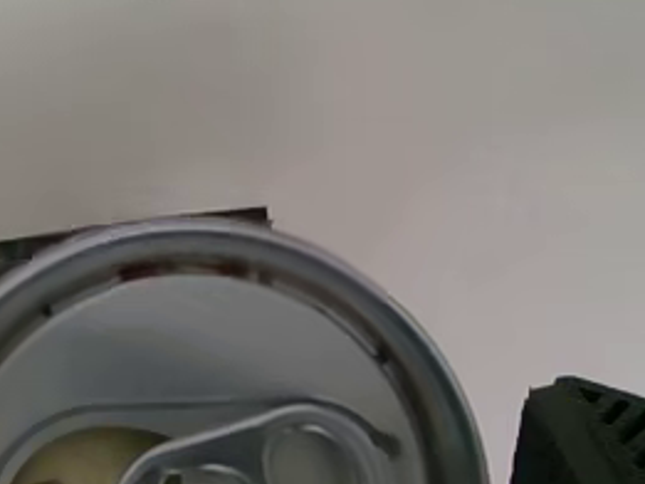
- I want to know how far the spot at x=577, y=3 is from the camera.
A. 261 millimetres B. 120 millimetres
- A
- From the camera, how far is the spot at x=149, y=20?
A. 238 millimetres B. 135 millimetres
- A
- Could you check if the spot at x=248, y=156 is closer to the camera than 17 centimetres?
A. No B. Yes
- A
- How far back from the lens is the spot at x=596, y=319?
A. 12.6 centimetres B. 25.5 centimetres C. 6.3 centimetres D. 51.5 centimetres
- B
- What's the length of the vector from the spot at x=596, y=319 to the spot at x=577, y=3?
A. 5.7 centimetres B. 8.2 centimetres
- B
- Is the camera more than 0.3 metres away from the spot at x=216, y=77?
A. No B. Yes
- A
